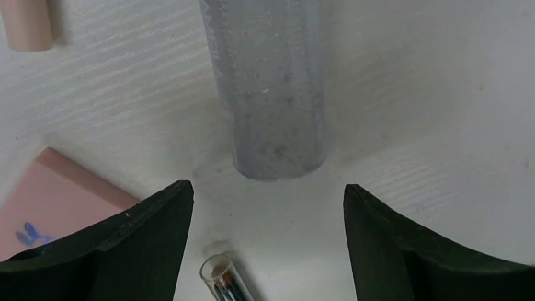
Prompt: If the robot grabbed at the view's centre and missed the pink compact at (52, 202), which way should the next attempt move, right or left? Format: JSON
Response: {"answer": "left"}

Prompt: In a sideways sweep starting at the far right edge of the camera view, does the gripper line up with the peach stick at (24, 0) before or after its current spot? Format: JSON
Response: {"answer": "after"}

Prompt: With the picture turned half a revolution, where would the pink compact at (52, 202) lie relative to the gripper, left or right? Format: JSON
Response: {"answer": "right"}

